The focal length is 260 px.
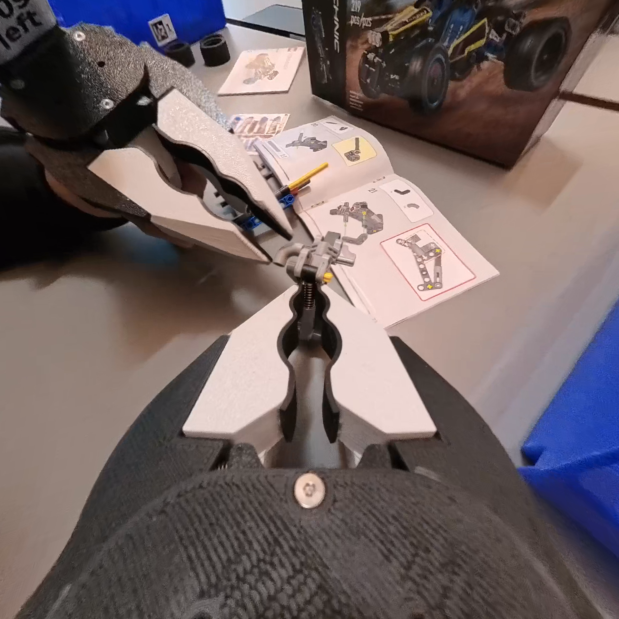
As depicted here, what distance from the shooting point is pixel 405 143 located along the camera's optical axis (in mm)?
270

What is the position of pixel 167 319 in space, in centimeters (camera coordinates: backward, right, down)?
(-19.9, -10.9, 0.8)

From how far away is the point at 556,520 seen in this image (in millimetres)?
120

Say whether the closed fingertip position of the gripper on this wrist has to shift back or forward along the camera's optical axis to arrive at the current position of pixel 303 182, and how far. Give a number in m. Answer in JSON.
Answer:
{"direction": "forward", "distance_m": 0.066}

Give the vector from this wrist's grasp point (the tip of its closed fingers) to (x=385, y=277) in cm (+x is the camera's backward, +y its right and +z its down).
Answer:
(-4.1, 5.6, -0.9)

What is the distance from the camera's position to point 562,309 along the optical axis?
167 millimetres

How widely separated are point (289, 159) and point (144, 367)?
223mm

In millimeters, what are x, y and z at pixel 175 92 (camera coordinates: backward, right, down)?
(-146, -75, -122)

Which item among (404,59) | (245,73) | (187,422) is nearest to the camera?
(187,422)

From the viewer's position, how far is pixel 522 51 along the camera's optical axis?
0.584 feet

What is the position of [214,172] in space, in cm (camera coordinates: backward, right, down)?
(-14.7, -5.4, -7.8)

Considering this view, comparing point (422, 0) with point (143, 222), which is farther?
point (422, 0)

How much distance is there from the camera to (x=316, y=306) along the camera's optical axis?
137mm

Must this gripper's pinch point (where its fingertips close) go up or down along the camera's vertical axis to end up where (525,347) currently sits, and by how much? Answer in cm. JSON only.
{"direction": "down", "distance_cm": 3.8}

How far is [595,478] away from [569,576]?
0.068 m

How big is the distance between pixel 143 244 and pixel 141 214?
0.418 ft

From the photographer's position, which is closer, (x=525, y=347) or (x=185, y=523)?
(x=185, y=523)

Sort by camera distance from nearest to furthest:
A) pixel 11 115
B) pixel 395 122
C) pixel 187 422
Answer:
1. pixel 187 422
2. pixel 11 115
3. pixel 395 122

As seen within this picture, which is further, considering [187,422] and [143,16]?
[143,16]

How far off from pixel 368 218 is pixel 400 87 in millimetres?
143

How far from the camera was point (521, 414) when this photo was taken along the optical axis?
0.466 feet

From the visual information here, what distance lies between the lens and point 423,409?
69mm

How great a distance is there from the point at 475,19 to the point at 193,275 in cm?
28.0

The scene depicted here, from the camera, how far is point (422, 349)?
0.166 metres

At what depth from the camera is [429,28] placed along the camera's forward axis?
204 mm

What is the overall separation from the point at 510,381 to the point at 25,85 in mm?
304

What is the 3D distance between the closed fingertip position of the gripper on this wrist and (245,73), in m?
0.423
